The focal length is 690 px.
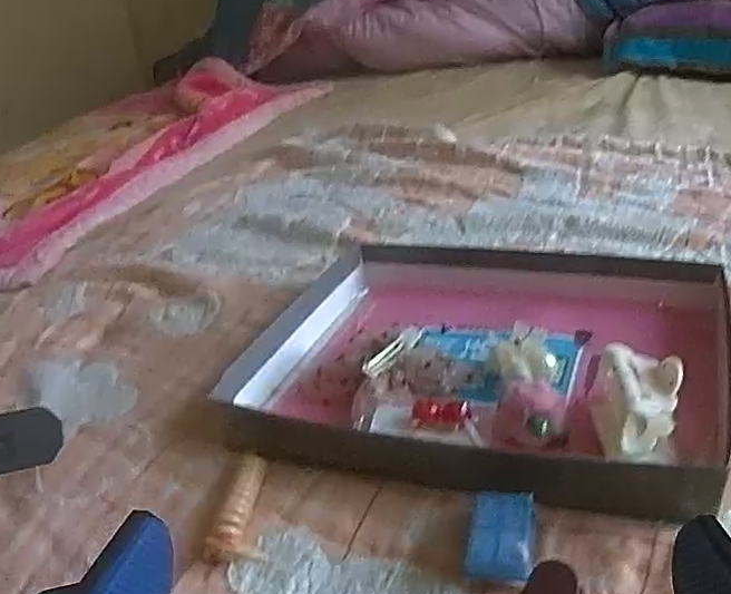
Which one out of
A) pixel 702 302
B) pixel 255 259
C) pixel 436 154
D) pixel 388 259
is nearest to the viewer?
pixel 702 302

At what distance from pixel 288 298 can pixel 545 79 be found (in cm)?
89.6

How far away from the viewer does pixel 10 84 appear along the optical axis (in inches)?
94.15

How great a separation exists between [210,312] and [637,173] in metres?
0.500

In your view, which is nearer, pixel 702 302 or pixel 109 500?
pixel 109 500

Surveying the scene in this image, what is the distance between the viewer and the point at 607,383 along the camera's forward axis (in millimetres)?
376

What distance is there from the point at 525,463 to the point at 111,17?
3.094m

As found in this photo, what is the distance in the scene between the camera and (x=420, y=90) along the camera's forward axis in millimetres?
1301

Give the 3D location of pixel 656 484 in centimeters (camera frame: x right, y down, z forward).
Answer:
(14.0, 9.0, 30.1)

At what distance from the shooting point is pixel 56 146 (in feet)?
4.723

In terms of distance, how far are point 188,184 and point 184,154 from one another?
130 millimetres

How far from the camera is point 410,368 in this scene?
1.417ft

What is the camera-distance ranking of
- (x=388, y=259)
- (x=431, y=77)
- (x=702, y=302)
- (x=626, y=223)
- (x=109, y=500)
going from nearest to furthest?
(x=109, y=500)
(x=702, y=302)
(x=388, y=259)
(x=626, y=223)
(x=431, y=77)

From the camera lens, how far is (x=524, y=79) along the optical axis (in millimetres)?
1282

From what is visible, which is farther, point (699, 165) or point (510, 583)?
point (699, 165)

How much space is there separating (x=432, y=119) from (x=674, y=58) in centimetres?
50.0

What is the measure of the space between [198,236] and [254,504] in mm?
453

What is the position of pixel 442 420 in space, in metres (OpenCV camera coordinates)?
(0.043, 0.070, 0.380)

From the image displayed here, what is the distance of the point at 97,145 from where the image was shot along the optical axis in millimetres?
1343

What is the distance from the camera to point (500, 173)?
0.780m

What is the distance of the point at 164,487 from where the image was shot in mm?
399

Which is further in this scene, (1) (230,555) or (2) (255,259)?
(2) (255,259)

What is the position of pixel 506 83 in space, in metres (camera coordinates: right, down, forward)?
(0.266, -0.417, 1.262)
